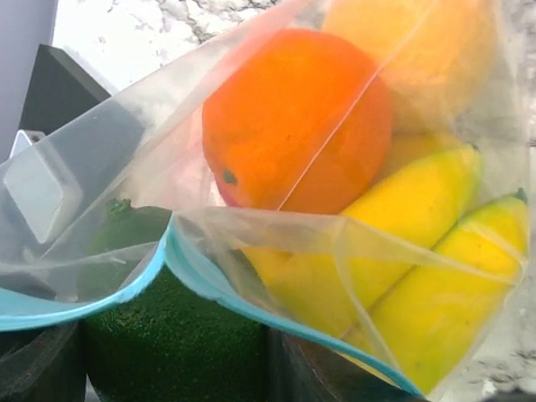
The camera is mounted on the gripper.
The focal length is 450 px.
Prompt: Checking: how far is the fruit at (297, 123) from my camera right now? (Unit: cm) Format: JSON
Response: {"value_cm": 16.0}

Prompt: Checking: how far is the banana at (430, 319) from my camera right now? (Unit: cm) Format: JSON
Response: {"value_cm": 16.4}

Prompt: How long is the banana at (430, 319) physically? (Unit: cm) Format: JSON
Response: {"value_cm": 7.5}

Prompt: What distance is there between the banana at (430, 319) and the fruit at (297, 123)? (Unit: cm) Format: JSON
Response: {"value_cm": 8.6}

